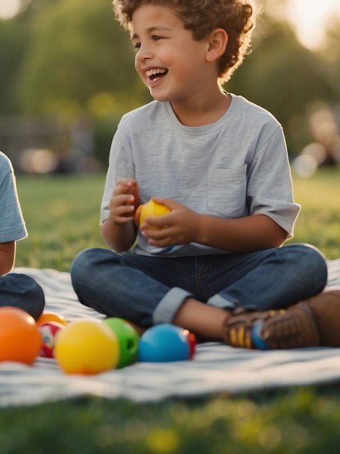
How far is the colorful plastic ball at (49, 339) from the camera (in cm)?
320.7
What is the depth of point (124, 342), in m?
2.91
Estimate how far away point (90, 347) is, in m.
2.75
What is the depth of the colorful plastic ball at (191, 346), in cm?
297.9
